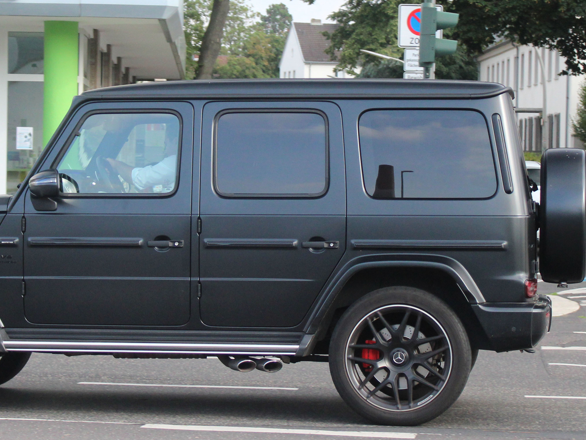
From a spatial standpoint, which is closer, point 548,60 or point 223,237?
point 223,237

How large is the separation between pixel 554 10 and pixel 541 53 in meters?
38.7

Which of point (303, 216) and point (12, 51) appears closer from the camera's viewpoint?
point (303, 216)

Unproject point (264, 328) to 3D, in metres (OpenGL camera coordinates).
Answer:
(-0.17, -0.62, -7.37)

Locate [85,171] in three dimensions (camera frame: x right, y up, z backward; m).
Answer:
(-1.21, 0.28, -7.49)

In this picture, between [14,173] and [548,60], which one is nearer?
[14,173]

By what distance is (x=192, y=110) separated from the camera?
7544mm

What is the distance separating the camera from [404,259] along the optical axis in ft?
23.9

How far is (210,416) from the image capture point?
309 inches

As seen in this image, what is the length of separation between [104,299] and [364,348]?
1.51m

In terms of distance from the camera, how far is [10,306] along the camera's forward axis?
7.42 m

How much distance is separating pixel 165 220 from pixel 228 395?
73.2 inches

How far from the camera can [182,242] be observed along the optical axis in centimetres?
736

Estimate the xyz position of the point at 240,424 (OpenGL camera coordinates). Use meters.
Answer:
(-0.31, -1.19, -7.57)

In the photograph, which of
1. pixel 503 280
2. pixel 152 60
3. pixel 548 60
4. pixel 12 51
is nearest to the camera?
pixel 503 280

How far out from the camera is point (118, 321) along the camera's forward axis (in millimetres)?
7394

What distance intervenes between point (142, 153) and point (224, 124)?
1.66 ft

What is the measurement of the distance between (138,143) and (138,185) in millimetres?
248

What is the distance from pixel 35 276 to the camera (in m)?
7.41

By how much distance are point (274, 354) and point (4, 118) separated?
47.2 feet

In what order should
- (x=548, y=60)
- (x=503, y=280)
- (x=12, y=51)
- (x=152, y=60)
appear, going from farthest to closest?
(x=548, y=60), (x=152, y=60), (x=12, y=51), (x=503, y=280)

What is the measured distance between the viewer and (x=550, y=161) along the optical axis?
24.9 feet

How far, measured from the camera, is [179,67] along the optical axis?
33.1 m
